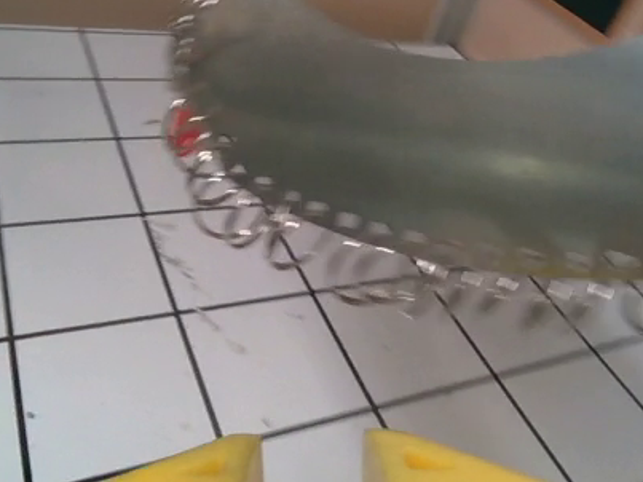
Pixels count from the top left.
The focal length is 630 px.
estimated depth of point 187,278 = 44 centimeters.
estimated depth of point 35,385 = 35 centimeters.
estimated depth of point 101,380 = 36 centimeters.
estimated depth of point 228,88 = 18 centimeters.
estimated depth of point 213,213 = 49 centimeters.
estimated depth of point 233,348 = 40 centimeters.
